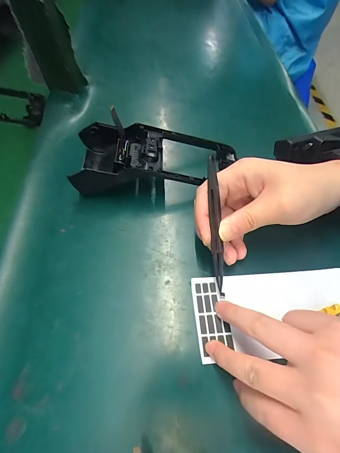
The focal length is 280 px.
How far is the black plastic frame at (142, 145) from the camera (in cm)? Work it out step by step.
Endpoints: (68, 176), (237, 159)
Physical size ≈ 18.8 cm
Apparent size = √((237 − 68)² + (176 − 159)²) = 170 px
Depth = focal length × physical size ÷ apparent size = 280 × 18.8 ÷ 170 = 31.0 cm
